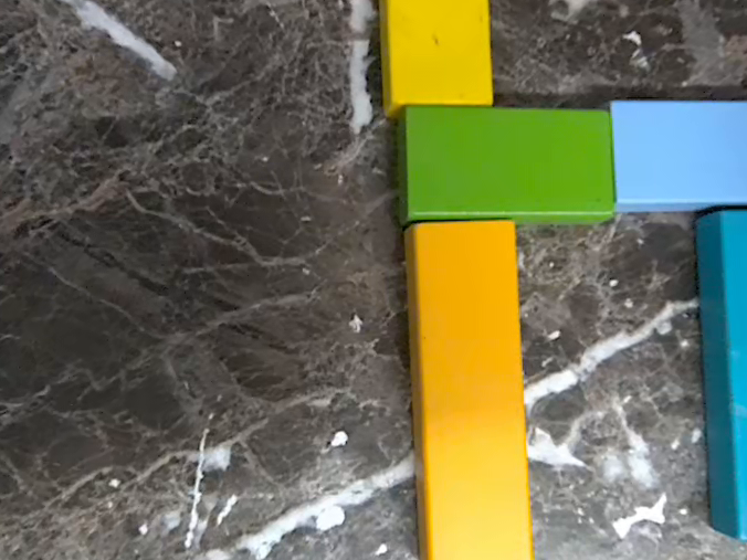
From the image, the width of the green block is estimated at 3.0 centimeters.
In the real world, the longest dimension of the green block is about 6.2 centimeters.
